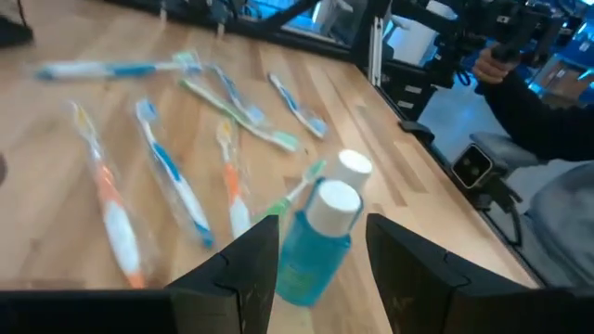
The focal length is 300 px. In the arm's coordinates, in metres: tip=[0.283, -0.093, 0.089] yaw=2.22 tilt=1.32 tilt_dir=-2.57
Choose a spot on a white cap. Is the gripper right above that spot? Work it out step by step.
White cap: pixel (335, 205)
Going straight down, the gripper lands: below the image
Gap right in the image ≈ 0.012 m
Gap up in the image ≈ 0.030 m
Image right, in the arm's axes = (cos(yaw), sin(yaw)) = (cos(2.22), sin(2.22)) = (-0.605, 0.797)
Image up, in the arm's axes = (-sin(yaw), cos(yaw)) = (-0.797, -0.605)
Move = gap right * image right + gap up * image up = 0.012 * (-0.605, 0.797) + 0.030 * (-0.797, -0.605) = (-0.031, -0.009) m
Goal = tip + move = (0.283, -0.093) + (-0.031, -0.009) = (0.252, -0.102) m
Length of the move = sqrt((-0.031)^2 + (-0.009)^2) = 0.032 m
Lined up (within 0.02 m)? 0.032 >= 0.02, so no
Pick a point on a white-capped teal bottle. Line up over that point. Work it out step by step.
White-capped teal bottle: pixel (316, 245)
Going straight down, the gripper lands: below the image
Gap right in the image ≈ 0.012 m
Gap up in the image ≈ 0.029 m
Image right, in the arm's axes = (cos(yaw), sin(yaw)) = (cos(2.22), sin(2.22)) = (-0.605, 0.797)
Image up, in the arm's axes = (-sin(yaw), cos(yaw)) = (-0.797, -0.605)
Move = gap right * image right + gap up * image up = 0.012 * (-0.605, 0.797) + 0.029 * (-0.797, -0.605) = (-0.030, -0.008) m
Goal = tip + move = (0.283, -0.093) + (-0.030, -0.008) = (0.253, -0.101) m
Length of the move = sqrt((-0.030)^2 + (-0.008)^2) = 0.031 m
Lined up already (within 0.02 m)? 0.031 >= 0.02, so no
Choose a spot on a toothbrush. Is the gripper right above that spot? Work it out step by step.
Toothbrush: pixel (145, 108)
Going straight down, the gripper lands: below the image
Gap right in the image ≈ -0.147 m
Gap up in the image ≈ 0.202 m
Image right, in the arm's axes = (cos(yaw), sin(yaw)) = (cos(2.22), sin(2.22)) = (-0.605, 0.797)
Image up, in the arm's axes = (-sin(yaw), cos(yaw)) = (-0.797, -0.605)
Move = gap right * image right + gap up * image up = -0.147 * (-0.605, 0.797) + 0.202 * (-0.797, -0.605) = (-0.072, -0.239) m
Goal = tip + move = (0.283, -0.093) + (-0.072, -0.239) = (0.211, -0.332) m
Length of the move = sqrt((-0.072)^2 + (-0.239)^2) = 0.250 m
Lined up (within 0.02 m)? 0.250 >= 0.02, so no
